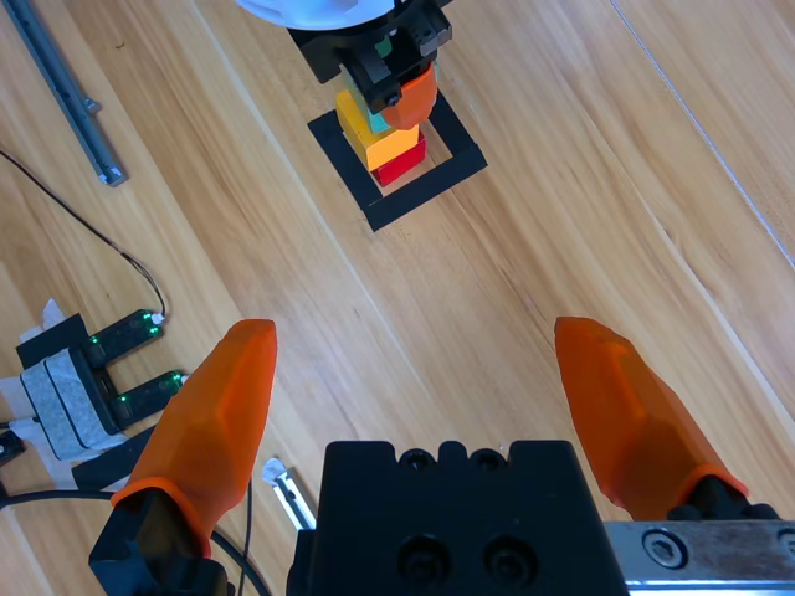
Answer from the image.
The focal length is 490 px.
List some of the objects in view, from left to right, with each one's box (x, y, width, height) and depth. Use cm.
- black square frame: [308, 91, 179, 141]; 37.5 cm
- yellow block: [337, 89, 82, 82]; 30.8 cm
- red block: [371, 132, 55, 54]; 35.4 cm

